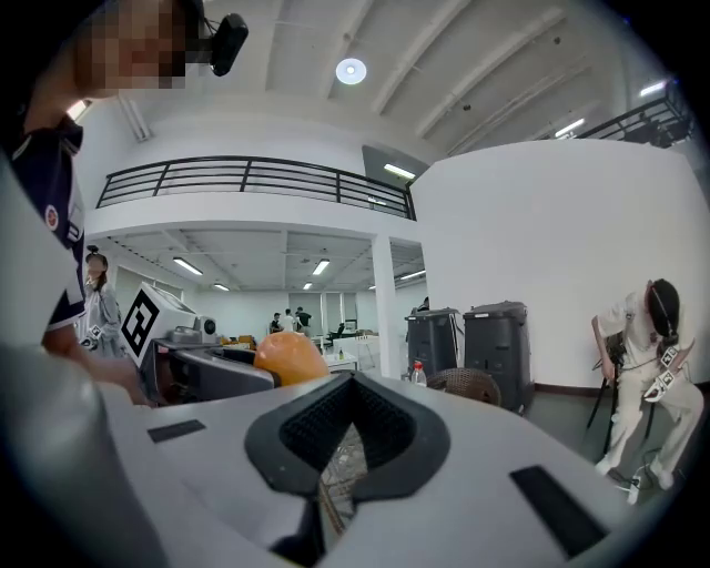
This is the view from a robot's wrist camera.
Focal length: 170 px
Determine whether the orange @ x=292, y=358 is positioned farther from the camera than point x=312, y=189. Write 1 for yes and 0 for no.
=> 0
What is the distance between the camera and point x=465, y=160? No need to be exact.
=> Around 184 centimeters.
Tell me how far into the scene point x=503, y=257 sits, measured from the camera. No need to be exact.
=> Around 154 centimeters.
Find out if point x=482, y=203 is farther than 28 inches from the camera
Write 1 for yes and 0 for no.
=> 1
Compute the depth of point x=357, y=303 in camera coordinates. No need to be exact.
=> Around 547 centimeters.
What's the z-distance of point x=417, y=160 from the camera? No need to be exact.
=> Around 347 centimeters.
